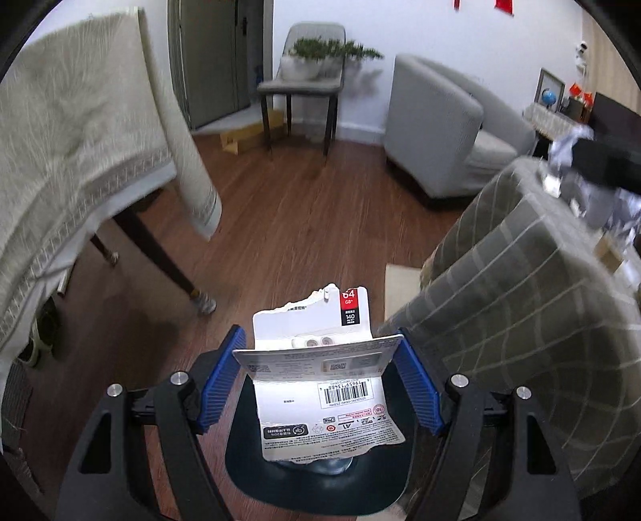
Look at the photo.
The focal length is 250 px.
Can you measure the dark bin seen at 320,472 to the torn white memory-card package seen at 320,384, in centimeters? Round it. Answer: about 46 cm
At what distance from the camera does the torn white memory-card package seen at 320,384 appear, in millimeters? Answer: about 123 mm
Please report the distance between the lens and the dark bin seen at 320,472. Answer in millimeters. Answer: about 390 mm
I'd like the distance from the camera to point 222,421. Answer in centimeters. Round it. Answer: about 46 cm
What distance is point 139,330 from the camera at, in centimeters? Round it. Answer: about 59 cm
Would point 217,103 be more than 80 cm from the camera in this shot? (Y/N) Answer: Y
